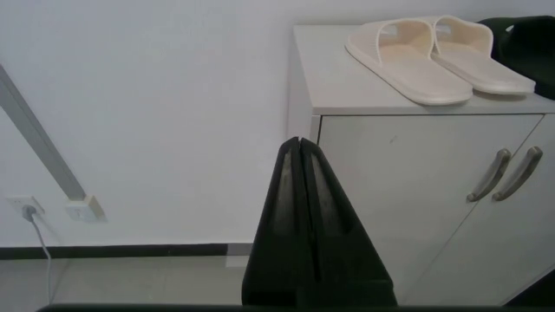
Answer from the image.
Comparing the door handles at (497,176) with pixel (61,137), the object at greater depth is pixel (61,137).
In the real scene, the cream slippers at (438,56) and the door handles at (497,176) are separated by 0.16 metres, point to point.
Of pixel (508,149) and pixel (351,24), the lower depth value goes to pixel (508,149).
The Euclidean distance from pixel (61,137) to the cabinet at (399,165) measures 0.64 metres.
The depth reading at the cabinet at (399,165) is 0.33 metres.
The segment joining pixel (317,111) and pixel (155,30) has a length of 0.35 metres.
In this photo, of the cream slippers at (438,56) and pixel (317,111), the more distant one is the cream slippers at (438,56).
